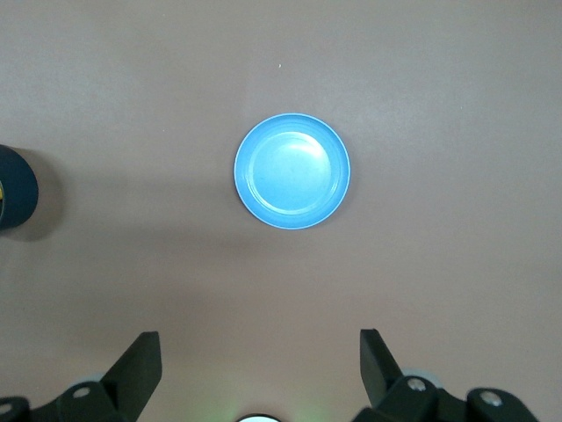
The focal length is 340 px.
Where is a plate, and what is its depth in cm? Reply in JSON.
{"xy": [291, 171], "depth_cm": 59.8}
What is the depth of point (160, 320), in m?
0.672
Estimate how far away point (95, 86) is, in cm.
58.8
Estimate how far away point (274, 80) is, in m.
0.573
